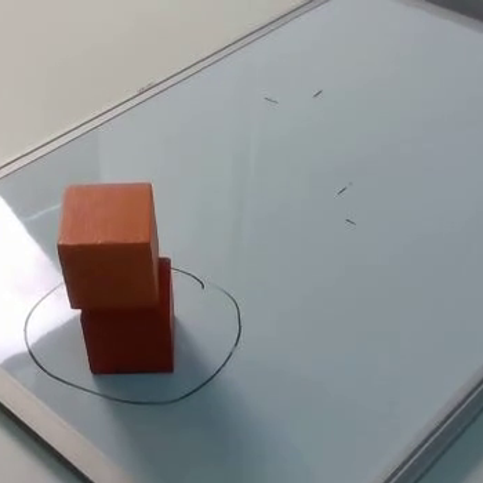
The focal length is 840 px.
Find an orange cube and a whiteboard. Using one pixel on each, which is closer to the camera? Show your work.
Orange cube: pixel (108, 242), depth ≈ 43.0 cm
Whiteboard: pixel (396, 192), depth ≈ 61.4 cm
Depths: 43.0 < 61.4
Closer to the camera: orange cube
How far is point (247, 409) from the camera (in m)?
0.48
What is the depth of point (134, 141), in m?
0.67
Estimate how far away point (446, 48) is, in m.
0.75
